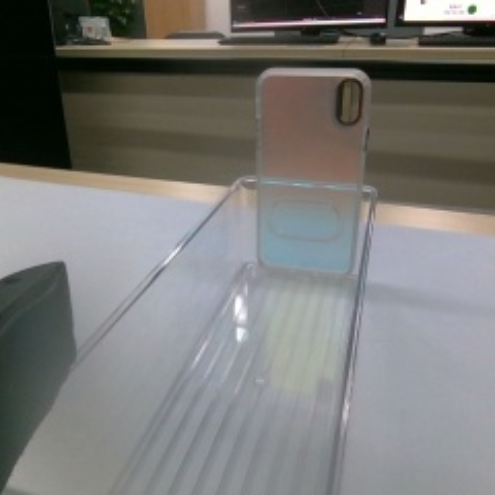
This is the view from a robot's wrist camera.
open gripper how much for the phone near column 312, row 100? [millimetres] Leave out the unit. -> 74
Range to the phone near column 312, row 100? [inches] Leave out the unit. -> 11.4
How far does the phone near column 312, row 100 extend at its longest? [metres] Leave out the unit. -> 0.142
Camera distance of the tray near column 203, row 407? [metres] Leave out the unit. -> 0.235
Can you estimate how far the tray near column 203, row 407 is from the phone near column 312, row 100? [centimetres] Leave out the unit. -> 19.8
